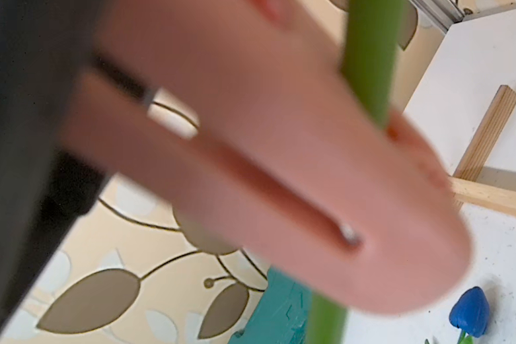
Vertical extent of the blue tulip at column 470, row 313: 3.0 cm
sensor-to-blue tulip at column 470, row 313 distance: 40.7 cm
